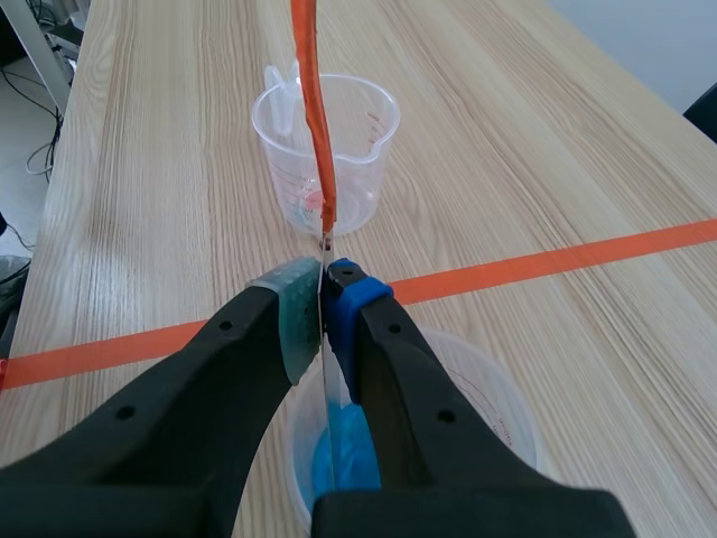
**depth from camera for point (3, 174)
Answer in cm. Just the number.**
119.4

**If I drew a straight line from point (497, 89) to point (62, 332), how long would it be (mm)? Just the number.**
444

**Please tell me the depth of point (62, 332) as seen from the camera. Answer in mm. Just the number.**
274

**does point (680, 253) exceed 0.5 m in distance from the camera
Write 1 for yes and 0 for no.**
0

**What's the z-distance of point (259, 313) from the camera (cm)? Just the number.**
9.3

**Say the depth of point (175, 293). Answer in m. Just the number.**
0.294

